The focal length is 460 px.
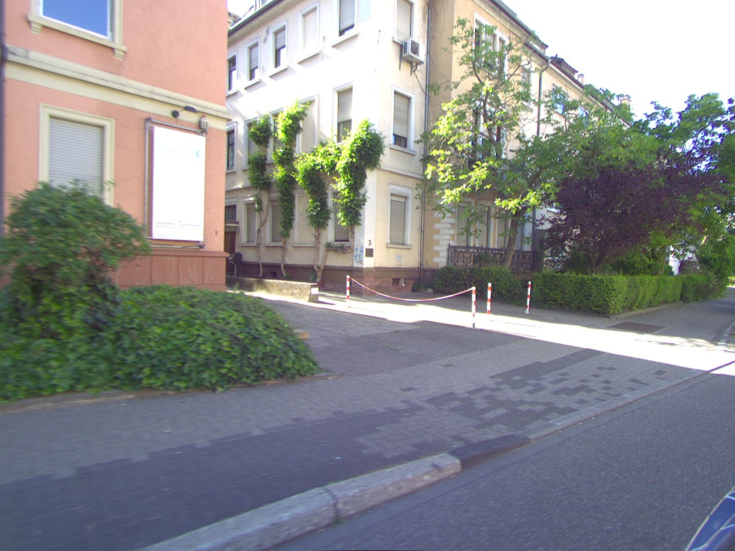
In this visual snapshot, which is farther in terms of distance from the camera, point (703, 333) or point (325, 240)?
point (325, 240)

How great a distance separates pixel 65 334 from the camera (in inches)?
201

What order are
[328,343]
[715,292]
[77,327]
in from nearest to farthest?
[77,327] → [328,343] → [715,292]

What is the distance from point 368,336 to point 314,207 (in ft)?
32.1

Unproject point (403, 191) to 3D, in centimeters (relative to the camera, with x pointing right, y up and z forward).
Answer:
(138, 313, 1762)

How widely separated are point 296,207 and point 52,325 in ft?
47.6

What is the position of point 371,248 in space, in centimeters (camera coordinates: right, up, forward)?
(14, 95, 1631)

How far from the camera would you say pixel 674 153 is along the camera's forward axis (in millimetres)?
16743

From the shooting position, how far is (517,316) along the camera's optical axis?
40.6 ft

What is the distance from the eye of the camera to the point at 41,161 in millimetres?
9515

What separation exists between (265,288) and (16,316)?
11.0 meters

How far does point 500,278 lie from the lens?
50.6 feet

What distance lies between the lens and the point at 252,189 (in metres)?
21.6

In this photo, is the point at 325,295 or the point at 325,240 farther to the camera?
the point at 325,240

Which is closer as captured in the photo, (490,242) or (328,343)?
(328,343)

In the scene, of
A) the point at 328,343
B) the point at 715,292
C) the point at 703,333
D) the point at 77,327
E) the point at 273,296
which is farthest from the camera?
the point at 715,292

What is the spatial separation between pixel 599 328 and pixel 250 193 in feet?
54.2

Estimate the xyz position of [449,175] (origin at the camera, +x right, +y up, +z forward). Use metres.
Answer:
(2.49, 2.93, 13.76)

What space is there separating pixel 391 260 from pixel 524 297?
5.04 m

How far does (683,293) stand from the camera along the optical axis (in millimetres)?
18885

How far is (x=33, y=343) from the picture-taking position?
466cm

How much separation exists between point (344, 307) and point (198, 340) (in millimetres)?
8158

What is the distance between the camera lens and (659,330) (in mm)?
10650
